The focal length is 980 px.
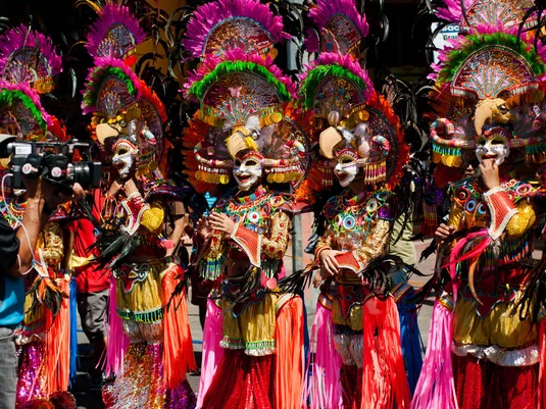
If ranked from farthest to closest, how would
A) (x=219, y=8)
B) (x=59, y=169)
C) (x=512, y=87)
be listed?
(x=219, y=8) > (x=512, y=87) > (x=59, y=169)

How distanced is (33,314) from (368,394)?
2747 mm

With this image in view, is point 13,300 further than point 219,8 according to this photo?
No

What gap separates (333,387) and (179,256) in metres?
1.70

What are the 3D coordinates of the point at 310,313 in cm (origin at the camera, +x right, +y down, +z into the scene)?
(37, 106, 951)

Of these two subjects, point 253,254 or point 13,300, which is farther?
point 253,254

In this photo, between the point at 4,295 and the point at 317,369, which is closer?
the point at 4,295

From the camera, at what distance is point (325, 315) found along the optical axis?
5.96 m

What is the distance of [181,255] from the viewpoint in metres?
7.13

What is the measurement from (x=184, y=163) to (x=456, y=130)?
1.89m

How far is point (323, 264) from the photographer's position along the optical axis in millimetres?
5690

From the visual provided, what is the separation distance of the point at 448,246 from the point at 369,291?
59 cm

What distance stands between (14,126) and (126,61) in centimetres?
123

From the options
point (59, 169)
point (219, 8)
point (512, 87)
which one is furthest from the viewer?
point (219, 8)

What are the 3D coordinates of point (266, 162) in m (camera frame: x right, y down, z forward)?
(-0.04, -0.26, 6.00)

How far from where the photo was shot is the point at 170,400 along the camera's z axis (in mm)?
6634

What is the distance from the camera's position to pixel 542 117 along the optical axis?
17.0ft

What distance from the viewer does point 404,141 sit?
18.7ft

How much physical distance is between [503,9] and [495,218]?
46.1 inches

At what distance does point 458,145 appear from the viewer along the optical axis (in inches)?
213

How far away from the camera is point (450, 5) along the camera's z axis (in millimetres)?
5466

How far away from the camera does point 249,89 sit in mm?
6060

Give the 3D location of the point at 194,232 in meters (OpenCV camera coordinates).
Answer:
(-0.53, 0.18, 6.55)
